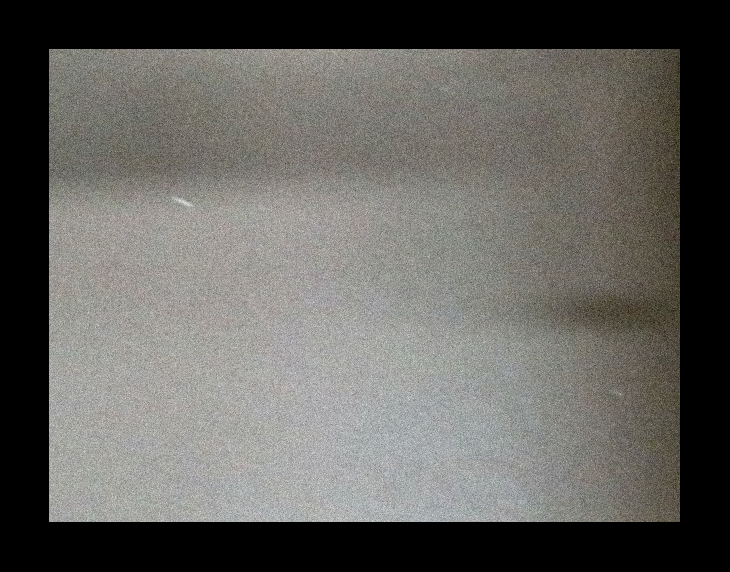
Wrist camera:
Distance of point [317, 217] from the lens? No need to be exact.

256 mm.

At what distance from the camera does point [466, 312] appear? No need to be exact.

254 mm.

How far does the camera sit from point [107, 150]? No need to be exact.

256 mm.

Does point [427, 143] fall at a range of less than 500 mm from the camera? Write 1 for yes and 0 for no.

1

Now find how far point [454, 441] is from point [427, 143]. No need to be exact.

83 mm.

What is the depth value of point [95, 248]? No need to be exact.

253 mm.

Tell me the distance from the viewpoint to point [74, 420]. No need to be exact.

248 mm.

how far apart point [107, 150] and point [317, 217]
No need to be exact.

57 mm.

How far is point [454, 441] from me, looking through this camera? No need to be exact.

250 mm.

